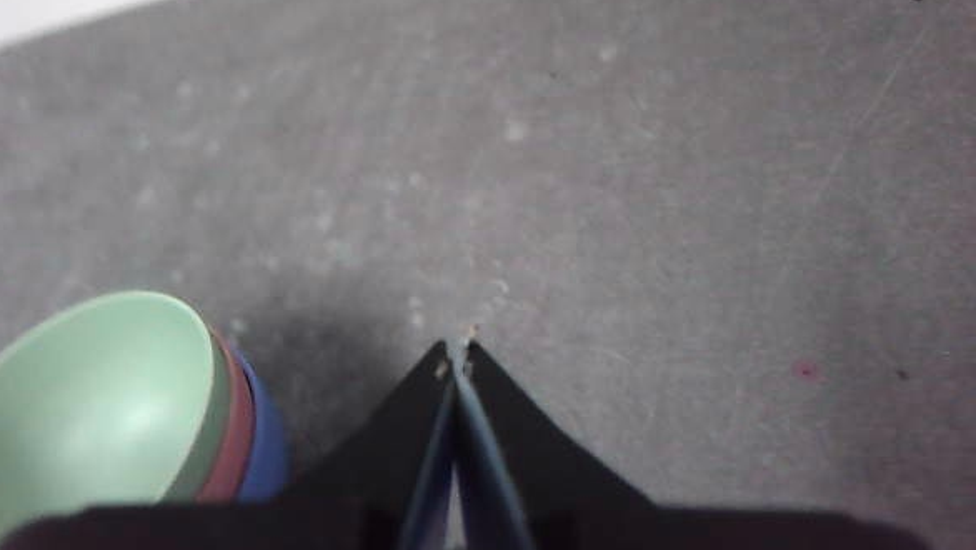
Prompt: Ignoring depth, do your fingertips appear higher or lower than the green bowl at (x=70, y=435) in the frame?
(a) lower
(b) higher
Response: b

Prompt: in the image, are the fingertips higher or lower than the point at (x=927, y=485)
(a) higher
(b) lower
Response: a

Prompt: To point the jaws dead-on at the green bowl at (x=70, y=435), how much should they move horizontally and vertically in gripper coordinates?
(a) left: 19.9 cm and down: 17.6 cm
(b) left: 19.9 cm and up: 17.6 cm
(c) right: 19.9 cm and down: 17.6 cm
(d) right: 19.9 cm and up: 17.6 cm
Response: a

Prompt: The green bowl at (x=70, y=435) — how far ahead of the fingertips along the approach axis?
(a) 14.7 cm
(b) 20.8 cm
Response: b

